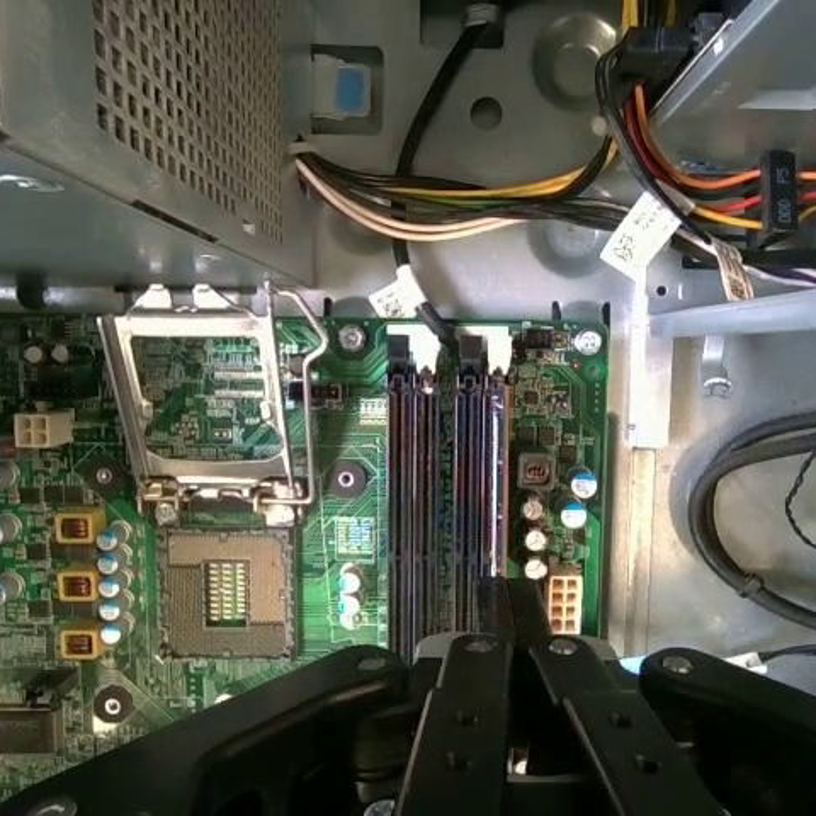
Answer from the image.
I'm curious how wide the empty processor socket is.
Answer:
roughly 3.9 cm
What's the depth to the empty processor socket?
Answer:
roughly 21.0 cm
